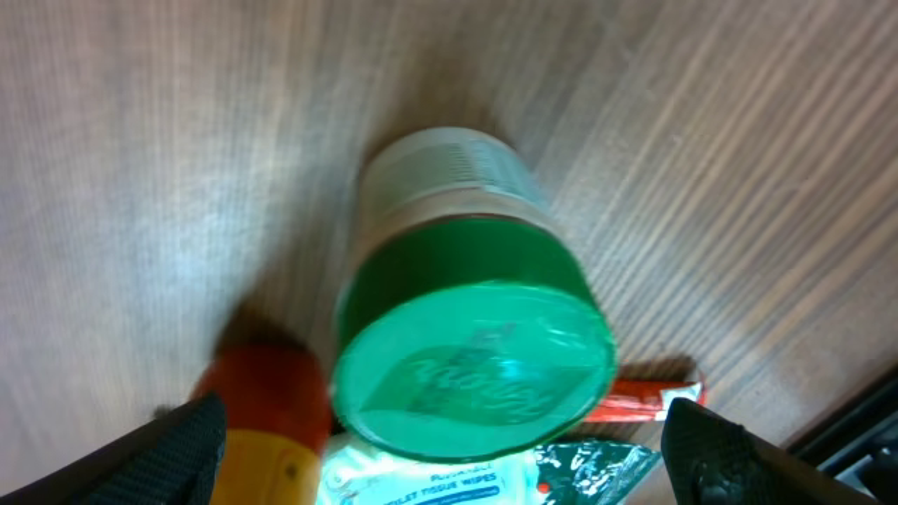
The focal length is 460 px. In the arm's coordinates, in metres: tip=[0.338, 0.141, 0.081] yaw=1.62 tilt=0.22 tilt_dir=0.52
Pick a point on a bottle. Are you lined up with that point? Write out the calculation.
Bottle: pixel (274, 407)
Where the gripper would land: (440, 385)
Offset right in the image ≈ -0.060 m
Offset up in the image ≈ -0.068 m
Image right, in the arm's axes = (cos(yaw), sin(yaw)) = (cos(1.62), sin(1.62)) = (-0.049, 0.999)
Image up, in the arm's axes = (-sin(yaw), cos(yaw)) = (-0.999, -0.049)
Move = offset right · image right + offset up · image up = -0.060 · (-0.049, 0.999) + (-0.068) · (-0.999, -0.049) = (0.071, -0.057) m
Target = tip + move = (0.338, 0.141) + (0.071, -0.057) = (0.409, 0.084) m
Distance to move = √(0.071² + (-0.057)²) = 0.091 m
Lined up (within 0.02 m)? 0.091 ≥ 0.02, so no
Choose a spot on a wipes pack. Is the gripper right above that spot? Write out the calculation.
Wipes pack: pixel (420, 483)
Where the gripper would land: (440, 385)
Offset right in the image ≈ -0.006 m
Offset up in the image ≈ -0.147 m
Image right, in the arm's axes = (cos(yaw), sin(yaw)) = (cos(1.62), sin(1.62)) = (-0.049, 0.999)
Image up, in the arm's axes = (-sin(yaw), cos(yaw)) = (-0.999, -0.049)
Move = offset right · image right + offset up · image up = -0.006 · (-0.049, 0.999) + (-0.147) · (-0.999, -0.049) = (0.147, 0.001) m
Target = tip + move = (0.338, 0.141) + (0.147, 0.001) = (0.485, 0.142) m
Distance to move = √(0.147² + 0.001²) = 0.147 m
Lined up (within 0.02 m)? 0.147 ≥ 0.02, so no
